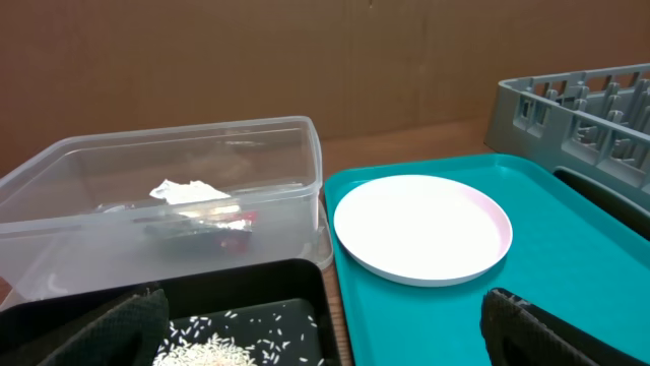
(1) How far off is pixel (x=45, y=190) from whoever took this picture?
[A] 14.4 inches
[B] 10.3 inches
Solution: A
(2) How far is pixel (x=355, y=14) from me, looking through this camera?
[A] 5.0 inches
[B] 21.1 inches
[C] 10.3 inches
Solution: B
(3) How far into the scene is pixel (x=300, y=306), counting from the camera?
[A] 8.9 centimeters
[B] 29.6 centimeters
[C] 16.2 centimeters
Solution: B
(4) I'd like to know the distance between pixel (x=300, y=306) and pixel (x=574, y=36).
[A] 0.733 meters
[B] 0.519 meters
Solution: A
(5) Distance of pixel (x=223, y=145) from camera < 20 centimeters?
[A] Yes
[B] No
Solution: B
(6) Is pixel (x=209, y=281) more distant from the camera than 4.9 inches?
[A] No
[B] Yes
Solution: B
